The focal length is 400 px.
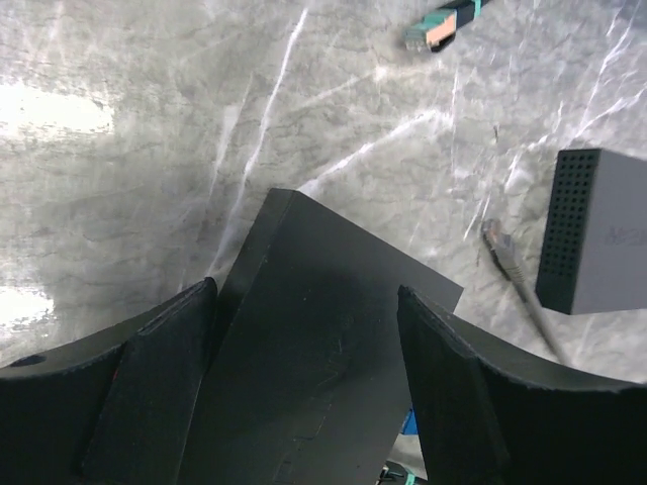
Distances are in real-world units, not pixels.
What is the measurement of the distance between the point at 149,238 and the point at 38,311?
0.137ft

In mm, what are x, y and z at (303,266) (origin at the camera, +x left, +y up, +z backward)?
(6, -7, -141)

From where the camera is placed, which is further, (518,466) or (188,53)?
(188,53)

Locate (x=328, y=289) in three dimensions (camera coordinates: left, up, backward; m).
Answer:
(-0.002, -0.016, -0.147)

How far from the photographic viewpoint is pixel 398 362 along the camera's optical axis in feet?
0.557

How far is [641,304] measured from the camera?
278 mm

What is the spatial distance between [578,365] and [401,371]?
0.206 meters

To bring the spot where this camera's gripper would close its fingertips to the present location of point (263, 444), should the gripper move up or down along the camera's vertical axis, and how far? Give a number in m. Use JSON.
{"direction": "down", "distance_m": 0.055}

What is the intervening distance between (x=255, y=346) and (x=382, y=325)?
5.5 centimetres

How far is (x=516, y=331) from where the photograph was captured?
25.3cm

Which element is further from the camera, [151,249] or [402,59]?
[402,59]

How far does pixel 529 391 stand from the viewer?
0.056 meters

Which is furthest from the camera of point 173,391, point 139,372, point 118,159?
point 118,159

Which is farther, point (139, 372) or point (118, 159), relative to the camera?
point (118, 159)

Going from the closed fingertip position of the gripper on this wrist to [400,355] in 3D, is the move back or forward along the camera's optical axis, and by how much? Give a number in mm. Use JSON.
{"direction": "forward", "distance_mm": 21}

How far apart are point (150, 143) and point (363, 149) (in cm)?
8.9

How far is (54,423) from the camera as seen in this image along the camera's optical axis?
6.1cm

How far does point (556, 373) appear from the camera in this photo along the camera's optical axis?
71 millimetres

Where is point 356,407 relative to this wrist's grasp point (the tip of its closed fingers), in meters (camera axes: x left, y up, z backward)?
(-0.020, -0.049, -0.013)

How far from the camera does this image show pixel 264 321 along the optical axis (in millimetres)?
136

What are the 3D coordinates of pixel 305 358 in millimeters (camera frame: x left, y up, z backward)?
(6, -42, -146)

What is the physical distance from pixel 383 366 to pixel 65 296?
122 millimetres

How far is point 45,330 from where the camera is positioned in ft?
0.431

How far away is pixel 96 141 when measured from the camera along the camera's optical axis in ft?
0.425

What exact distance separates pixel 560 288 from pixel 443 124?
0.129 meters

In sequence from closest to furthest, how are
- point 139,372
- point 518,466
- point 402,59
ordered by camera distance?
point 518,466, point 139,372, point 402,59

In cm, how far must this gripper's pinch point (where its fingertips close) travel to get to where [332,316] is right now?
1.3
